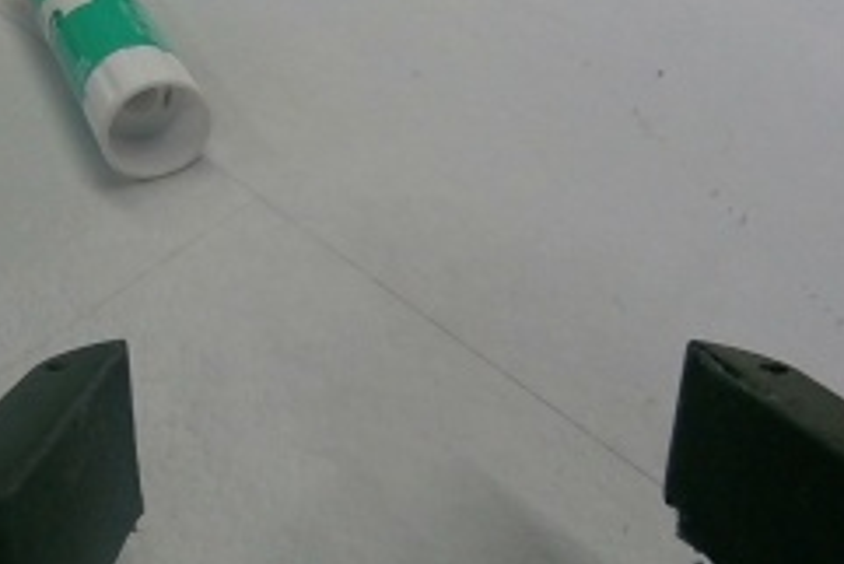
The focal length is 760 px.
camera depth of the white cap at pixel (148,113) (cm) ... 16.1
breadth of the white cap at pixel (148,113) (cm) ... 2.4
